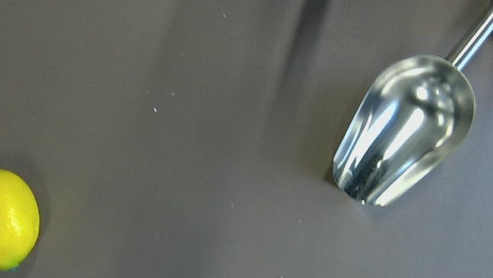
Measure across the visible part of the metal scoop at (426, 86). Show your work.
Actual size ≈ 8.8 cm
Opposite edges: (403, 60), (467, 132)
Apparent size = √((467 - 403)² + (132 - 60)²) = 96 px
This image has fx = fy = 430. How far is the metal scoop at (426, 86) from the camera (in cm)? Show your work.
Distance = focal length × actual size / apparent size = 430 × 8.8 / 96 = 39.4 cm
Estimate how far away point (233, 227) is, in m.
0.416
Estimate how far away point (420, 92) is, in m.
0.409
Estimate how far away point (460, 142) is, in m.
0.400
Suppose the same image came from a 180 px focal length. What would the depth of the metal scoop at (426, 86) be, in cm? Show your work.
Distance = focal length × actual size / apparent size = 180 × 8.8 / 96 = 16.5 cm
